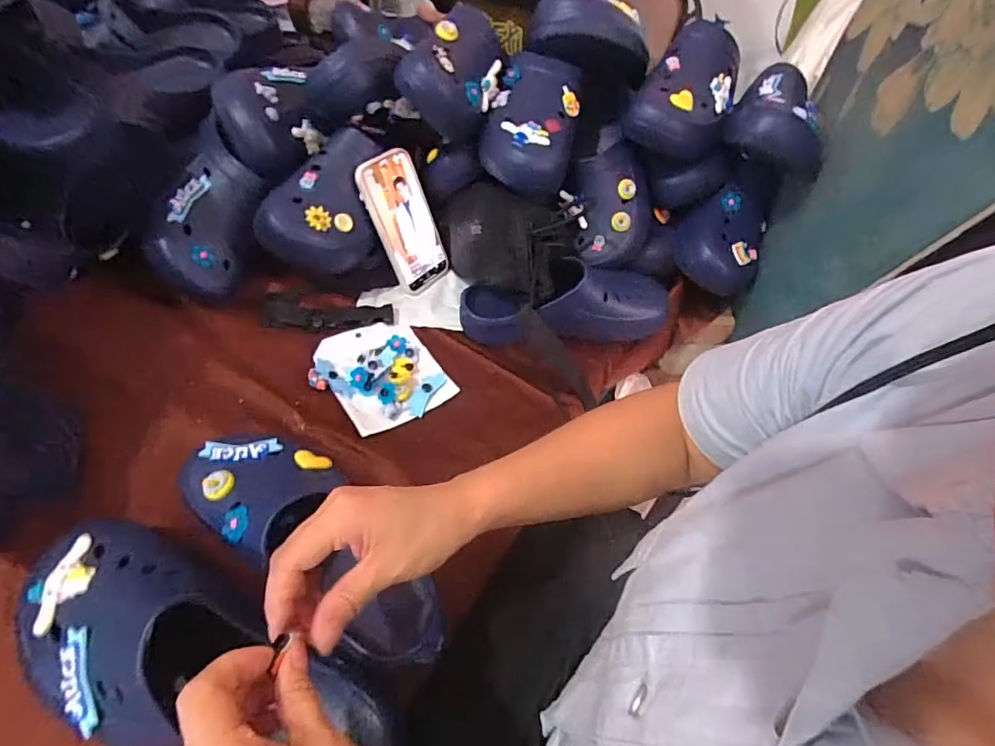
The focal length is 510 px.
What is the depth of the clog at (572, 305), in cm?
62.8
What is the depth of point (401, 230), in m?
0.64
